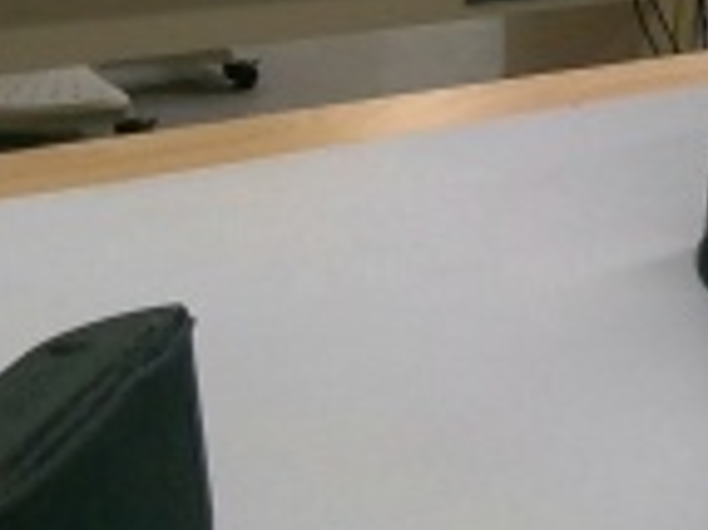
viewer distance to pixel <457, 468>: 26.7 cm.
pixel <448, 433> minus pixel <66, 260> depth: -9.5 cm.
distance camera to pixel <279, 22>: 151.3 cm.
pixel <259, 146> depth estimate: 50.2 cm.
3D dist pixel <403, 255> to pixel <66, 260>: 10.8 cm.
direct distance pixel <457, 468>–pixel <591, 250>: 12.2 cm.
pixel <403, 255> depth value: 36.5 cm.
